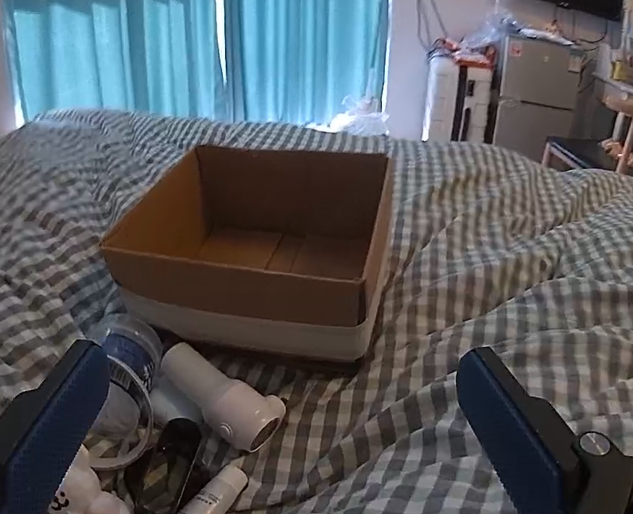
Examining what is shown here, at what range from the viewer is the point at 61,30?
1063mm

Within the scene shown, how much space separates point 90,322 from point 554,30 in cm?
236.3

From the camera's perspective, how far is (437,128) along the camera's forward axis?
75.79 inches

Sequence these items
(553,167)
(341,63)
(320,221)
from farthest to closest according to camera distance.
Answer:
(341,63)
(553,167)
(320,221)

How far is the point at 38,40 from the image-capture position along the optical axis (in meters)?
0.989

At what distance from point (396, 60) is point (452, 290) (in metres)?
2.087

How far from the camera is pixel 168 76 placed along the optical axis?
1730 millimetres

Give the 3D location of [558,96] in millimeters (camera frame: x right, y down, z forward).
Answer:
(1135, -710, 1747)

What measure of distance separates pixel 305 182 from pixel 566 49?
73.09 inches

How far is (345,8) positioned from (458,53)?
0.710 meters

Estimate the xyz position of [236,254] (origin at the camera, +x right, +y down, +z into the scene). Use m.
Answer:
(-0.088, -0.003, 0.484)

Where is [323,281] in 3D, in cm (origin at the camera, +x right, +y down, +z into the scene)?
(0.4, 1.6, 29.5)

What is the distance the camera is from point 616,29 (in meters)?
1.757

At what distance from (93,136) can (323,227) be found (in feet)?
1.635

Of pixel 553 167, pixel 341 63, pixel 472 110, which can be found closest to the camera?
pixel 553 167

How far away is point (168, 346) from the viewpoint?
385mm

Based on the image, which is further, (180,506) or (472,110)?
(472,110)

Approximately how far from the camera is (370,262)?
31.0 cm

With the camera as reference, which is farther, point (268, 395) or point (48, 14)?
point (48, 14)

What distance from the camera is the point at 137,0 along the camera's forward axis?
136.8 centimetres

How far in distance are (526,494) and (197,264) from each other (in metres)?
0.271

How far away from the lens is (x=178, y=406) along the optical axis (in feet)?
1.056

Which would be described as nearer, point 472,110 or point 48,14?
point 48,14
